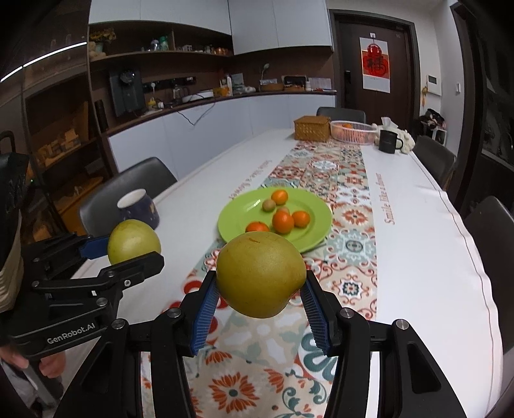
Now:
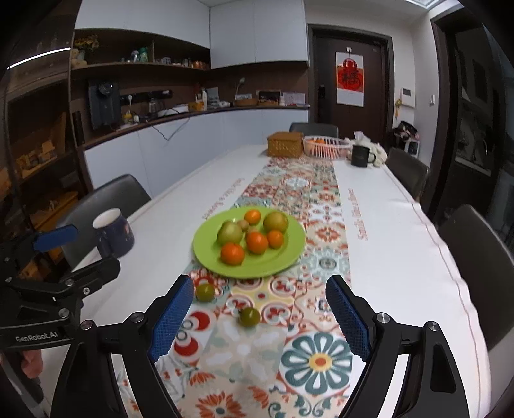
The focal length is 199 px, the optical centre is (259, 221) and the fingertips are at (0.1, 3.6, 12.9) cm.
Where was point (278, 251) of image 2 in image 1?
[304, 231]
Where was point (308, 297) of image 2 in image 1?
[333, 279]
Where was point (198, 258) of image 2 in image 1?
[223, 237]
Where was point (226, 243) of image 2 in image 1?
[251, 222]
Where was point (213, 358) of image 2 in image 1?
[232, 337]
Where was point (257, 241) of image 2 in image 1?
[283, 221]
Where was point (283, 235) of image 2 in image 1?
[309, 215]
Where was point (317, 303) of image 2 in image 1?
[342, 286]
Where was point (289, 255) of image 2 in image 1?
[315, 236]
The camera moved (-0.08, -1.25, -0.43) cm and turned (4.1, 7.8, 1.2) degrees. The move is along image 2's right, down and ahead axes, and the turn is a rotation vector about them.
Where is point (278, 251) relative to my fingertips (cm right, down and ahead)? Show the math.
Match in image 1: (304, 231)
Lens distortion: small
Corrected for the turn = (304, 231) rotated by (-4.1, -7.8, -1.2) degrees = (277, 244)
Parallax in y = 244 - 251 = -7 px, too small to triangulate
Estimated depth ≈ 35.8 cm
Right of the camera ≈ 3.3 cm
Down from the camera ≈ 5.5 cm
Offset = (right, down, depth) - fingertips = (3.3, 5.5, 35.8) - (0.1, 3.6, 12.9) = (3.2, 1.9, 22.9) cm
Would the fingertips close on that exact spot? no
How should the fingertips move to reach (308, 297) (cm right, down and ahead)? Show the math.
Match in image 1: (333, 279)
Lens distortion: small
Corrected for the turn = (333, 279) rotated by (-4.1, -7.8, -1.2) degrees = (306, 291)
Parallax in y = 291 - 297 = -6 px, too small to triangulate
Estimated depth ≈ 27.8 cm
Right of the camera ≈ 7.4 cm
Down from the camera ≈ 11.4 cm
Offset = (right, down, depth) - fingertips = (7.4, 11.4, 27.8) - (0.1, 3.6, 12.9) = (7.3, 7.8, 14.9) cm
Would the fingertips close on that exact spot? no
